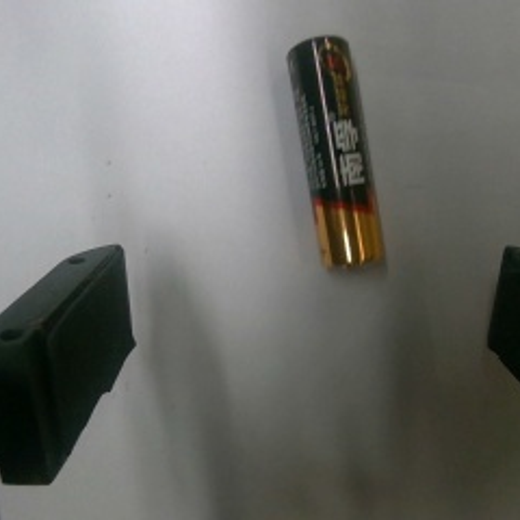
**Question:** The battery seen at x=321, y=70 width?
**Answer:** 1.4 centimetres.

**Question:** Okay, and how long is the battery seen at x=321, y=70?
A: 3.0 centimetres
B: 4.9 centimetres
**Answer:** B

